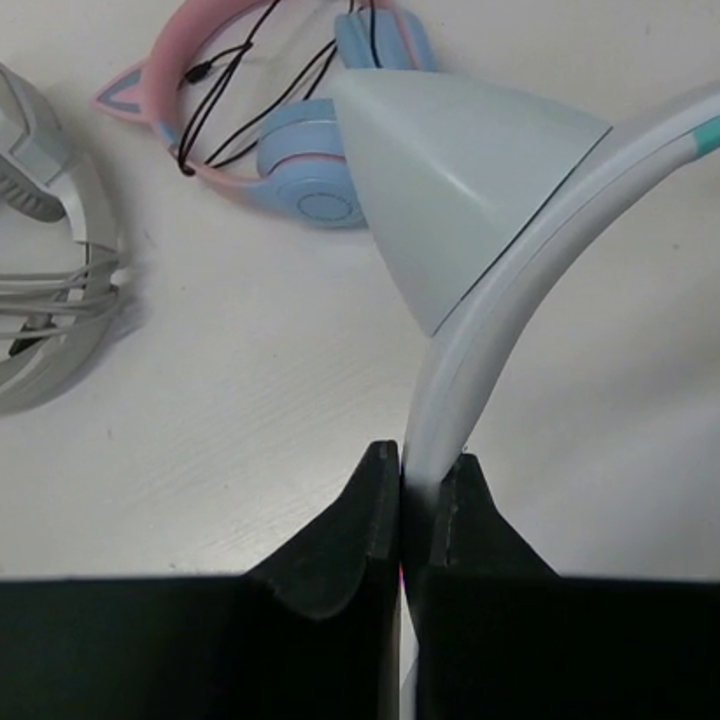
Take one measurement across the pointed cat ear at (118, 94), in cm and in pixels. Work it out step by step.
Actual size ≈ 3.0 cm
Opposite edges: (94, 97), (138, 93)
Size in the image = √((138 - 94)² + (97 - 93)²) = 44 px
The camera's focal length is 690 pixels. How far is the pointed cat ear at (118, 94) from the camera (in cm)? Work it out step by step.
Distance from the camera = focal length × actual size / size in the image = 690 × 3.0 / 44 = 47.0 cm
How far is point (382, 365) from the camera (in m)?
0.448
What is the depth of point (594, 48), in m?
0.479
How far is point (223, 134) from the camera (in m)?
0.477
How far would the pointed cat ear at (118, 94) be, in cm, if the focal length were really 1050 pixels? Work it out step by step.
Distance from the camera = focal length × actual size / size in the image = 1050 × 3.0 / 44 = 71.6 cm
